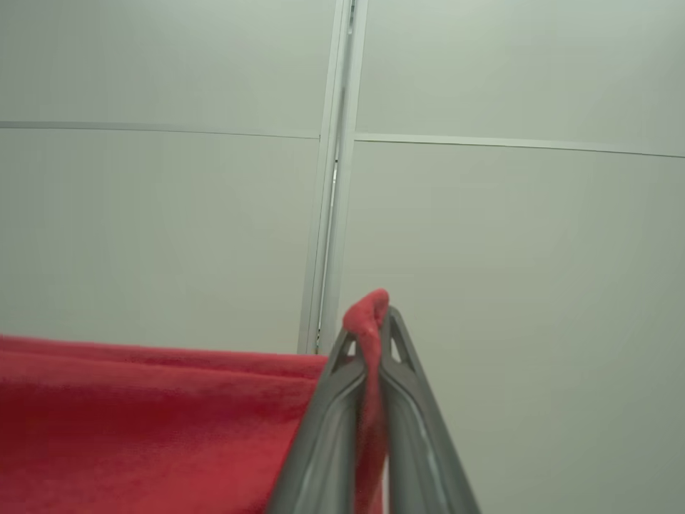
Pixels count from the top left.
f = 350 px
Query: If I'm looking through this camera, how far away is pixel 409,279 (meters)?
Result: 0.703 m, roughly.
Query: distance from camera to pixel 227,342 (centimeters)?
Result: Roughly 70.1 cm from the viewpoint.
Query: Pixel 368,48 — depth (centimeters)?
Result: Estimated at 82.3 cm.
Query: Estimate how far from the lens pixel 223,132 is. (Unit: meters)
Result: I'd estimate 0.808 m.
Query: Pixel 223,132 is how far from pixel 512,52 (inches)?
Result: My estimate is 25.7 in.
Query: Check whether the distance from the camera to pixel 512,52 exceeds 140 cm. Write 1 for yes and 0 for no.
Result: 0
